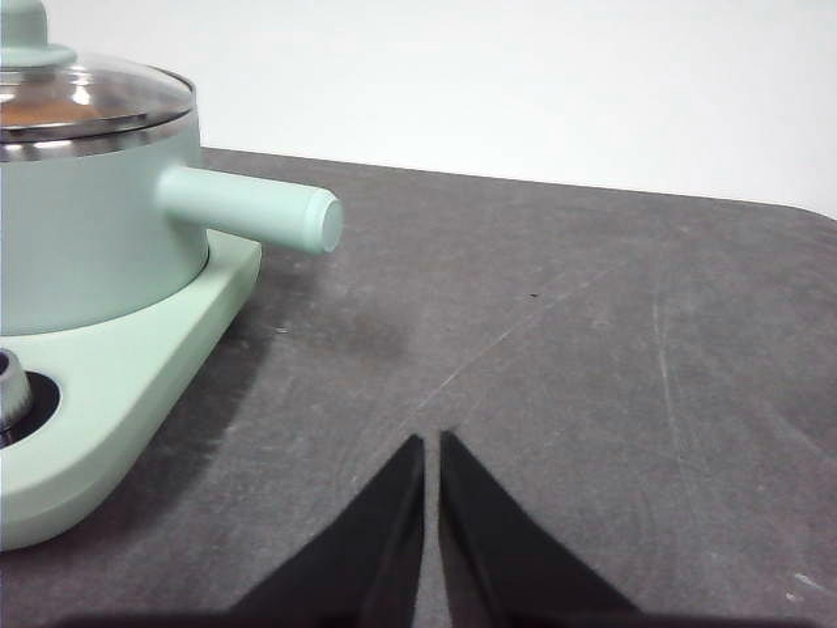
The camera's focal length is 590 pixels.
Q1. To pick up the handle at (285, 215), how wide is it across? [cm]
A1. About 2.8 cm

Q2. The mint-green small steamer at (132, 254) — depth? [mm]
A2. About 278 mm

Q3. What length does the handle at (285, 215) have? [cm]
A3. About 8.6 cm

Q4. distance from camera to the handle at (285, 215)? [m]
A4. About 0.264 m

